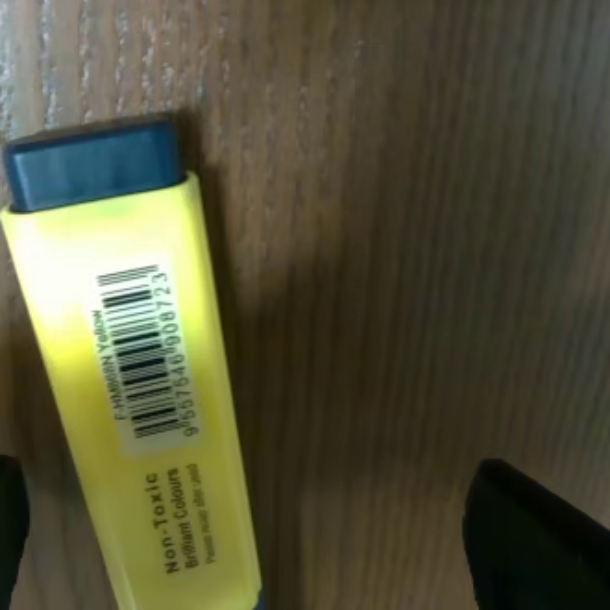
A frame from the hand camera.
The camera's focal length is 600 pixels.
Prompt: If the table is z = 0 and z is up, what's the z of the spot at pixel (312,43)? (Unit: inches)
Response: 0.0 in

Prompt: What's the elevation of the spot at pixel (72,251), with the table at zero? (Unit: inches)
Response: 0.6 in

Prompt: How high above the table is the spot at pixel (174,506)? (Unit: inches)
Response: 0.6 in

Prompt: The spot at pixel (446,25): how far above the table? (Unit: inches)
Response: 0.0 in

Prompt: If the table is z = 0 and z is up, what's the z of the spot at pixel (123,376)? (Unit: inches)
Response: 0.6 in

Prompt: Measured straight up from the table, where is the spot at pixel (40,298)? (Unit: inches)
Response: 0.6 in

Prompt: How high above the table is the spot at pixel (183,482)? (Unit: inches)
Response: 0.6 in

